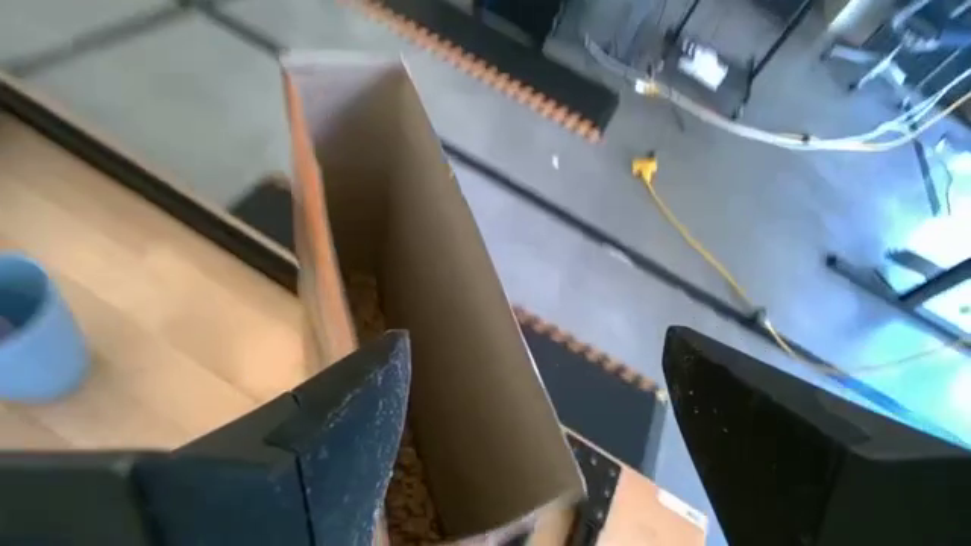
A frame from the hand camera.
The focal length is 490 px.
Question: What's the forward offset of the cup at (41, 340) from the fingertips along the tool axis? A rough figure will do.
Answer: About 0.18 metres, forward only.

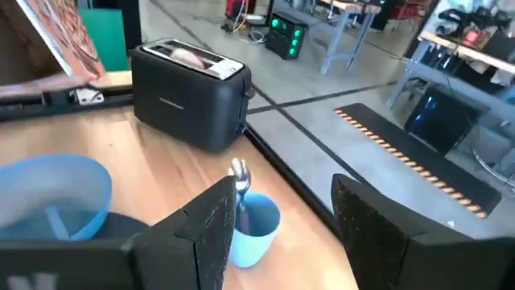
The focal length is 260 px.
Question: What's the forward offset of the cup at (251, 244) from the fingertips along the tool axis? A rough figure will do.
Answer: About 0.18 metres, forward only.

